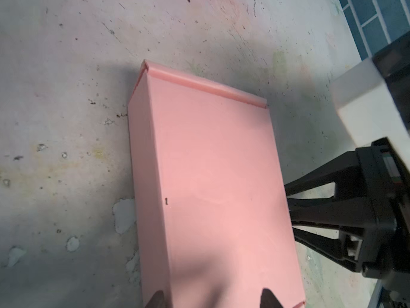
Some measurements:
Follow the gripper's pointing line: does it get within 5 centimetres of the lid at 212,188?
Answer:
yes
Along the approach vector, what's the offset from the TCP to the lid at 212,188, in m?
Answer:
Approximately 0.043 metres.
